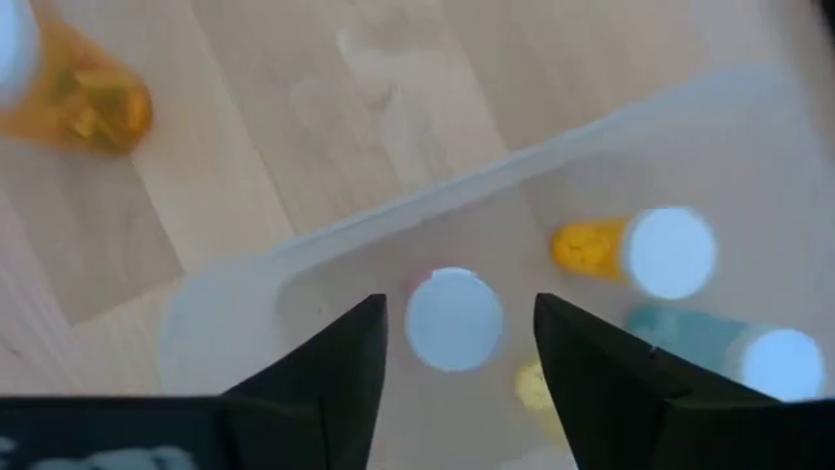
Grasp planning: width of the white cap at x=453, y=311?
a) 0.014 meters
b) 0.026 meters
b)
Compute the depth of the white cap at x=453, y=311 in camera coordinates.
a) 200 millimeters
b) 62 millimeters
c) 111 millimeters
c)
